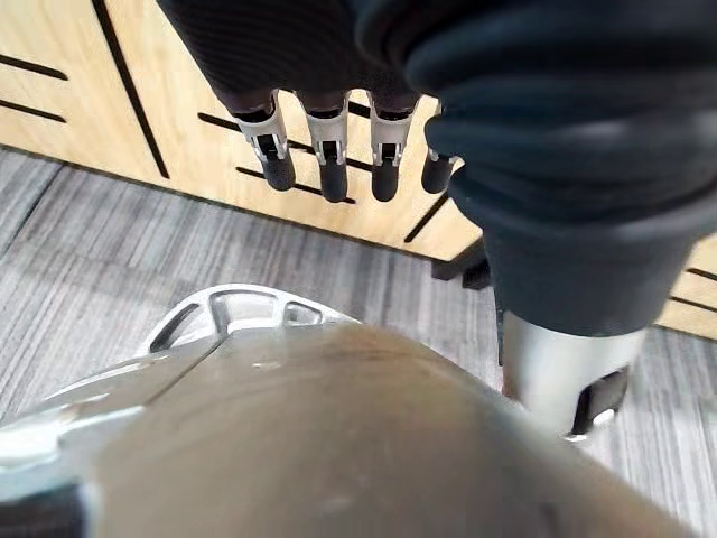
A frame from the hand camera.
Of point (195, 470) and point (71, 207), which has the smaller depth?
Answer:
Point (195, 470).
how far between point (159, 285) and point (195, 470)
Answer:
660 mm.
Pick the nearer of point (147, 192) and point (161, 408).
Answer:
Point (161, 408).
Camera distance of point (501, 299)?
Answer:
94 mm.
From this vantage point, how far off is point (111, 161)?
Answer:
580 mm.
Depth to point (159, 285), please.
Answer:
641 mm.
